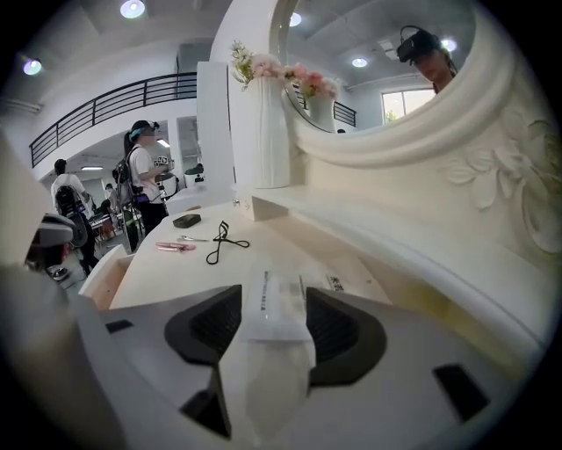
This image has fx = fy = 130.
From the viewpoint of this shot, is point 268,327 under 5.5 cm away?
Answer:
no
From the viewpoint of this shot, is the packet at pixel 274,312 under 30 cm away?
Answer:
yes
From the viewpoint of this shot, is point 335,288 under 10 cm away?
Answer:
no
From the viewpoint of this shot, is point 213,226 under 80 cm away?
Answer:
yes
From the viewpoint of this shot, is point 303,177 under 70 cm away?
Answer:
yes
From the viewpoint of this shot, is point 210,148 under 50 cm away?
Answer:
no
